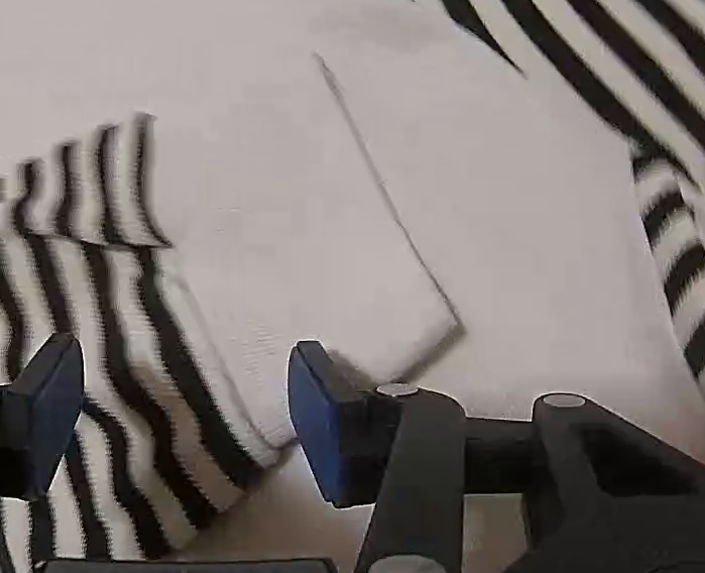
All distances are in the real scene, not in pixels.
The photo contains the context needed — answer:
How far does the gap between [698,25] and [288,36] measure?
0.120 meters

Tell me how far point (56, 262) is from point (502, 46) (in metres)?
0.143

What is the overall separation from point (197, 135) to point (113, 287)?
50 millimetres

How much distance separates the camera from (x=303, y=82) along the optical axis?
21.0 cm

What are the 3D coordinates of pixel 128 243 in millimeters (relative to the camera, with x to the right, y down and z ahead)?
(-63, -12, 208)

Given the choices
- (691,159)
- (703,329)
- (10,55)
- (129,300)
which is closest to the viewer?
(703,329)

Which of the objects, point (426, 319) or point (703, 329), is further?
point (426, 319)

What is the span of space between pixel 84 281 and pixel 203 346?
0.139 feet

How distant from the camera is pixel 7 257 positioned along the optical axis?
21.6cm

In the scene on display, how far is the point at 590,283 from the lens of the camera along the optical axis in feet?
0.607

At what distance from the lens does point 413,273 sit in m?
0.197

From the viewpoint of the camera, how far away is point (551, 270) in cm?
18.9

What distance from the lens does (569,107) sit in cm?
19.2

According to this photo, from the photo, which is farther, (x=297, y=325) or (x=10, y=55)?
(x=10, y=55)

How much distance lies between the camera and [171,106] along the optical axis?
218 mm

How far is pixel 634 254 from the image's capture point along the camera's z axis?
0.184 m

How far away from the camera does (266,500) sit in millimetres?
181

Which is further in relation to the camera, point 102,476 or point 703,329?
point 102,476

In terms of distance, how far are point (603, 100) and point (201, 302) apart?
120 mm

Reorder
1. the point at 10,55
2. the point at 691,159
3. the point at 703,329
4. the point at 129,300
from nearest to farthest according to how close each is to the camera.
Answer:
the point at 703,329, the point at 691,159, the point at 129,300, the point at 10,55

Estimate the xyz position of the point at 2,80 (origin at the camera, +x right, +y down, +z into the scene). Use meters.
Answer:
(-0.127, -0.075, 0.249)

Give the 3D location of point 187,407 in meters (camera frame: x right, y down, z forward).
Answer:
(-0.041, 0.031, 0.190)

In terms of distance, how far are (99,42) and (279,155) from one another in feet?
0.270
